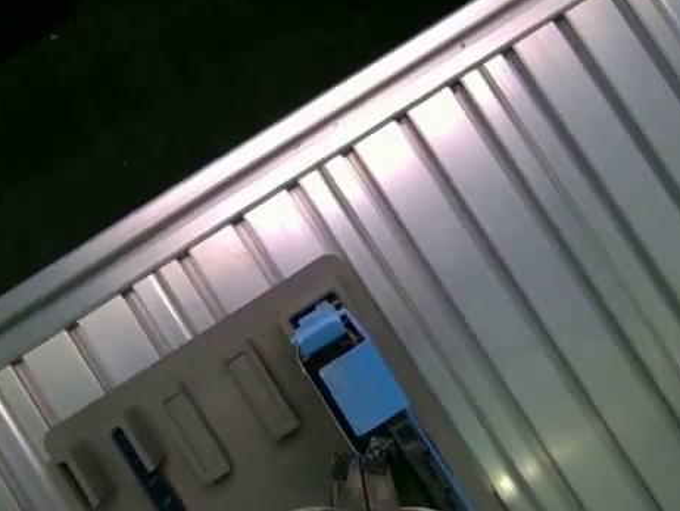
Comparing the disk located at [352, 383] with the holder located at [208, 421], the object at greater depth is the holder.
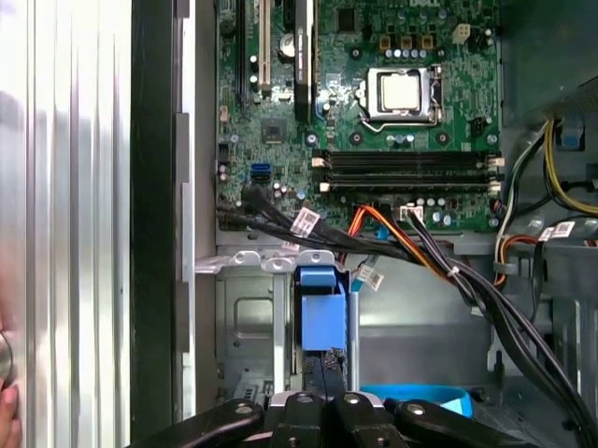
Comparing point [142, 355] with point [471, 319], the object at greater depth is point [471, 319].
